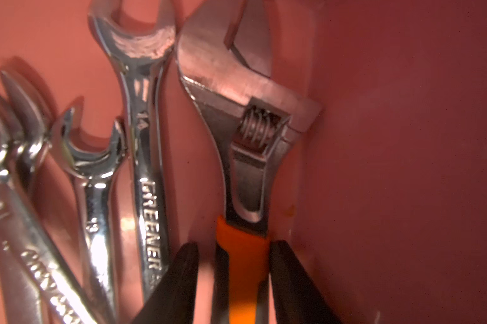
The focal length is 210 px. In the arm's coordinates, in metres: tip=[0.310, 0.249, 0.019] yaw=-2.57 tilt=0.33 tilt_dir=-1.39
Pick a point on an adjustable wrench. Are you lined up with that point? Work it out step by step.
Adjustable wrench: pixel (252, 94)
Where the gripper would land: (227, 262)
Gap right in the picture ≈ 0.008 m
Gap up in the picture ≈ 0.068 m
Picture right, in the arm's axes = (cos(yaw), sin(yaw)) = (cos(-2.57), sin(-2.57)) = (-0.841, -0.541)
Picture up, in the arm's axes = (-sin(yaw), cos(yaw)) = (0.541, -0.841)
Move = gap right * picture right + gap up * picture up = 0.008 * (-0.841, -0.541) + 0.068 * (0.541, -0.841) = (0.030, -0.062) m
Target = tip + move = (0.310, 0.249) + (0.030, -0.062) = (0.340, 0.187) m
Distance to move = sqrt(0.030^2 + (-0.062)^2) = 0.069 m
Lined up (within 0.02 m)? 0.069 >= 0.02, so no
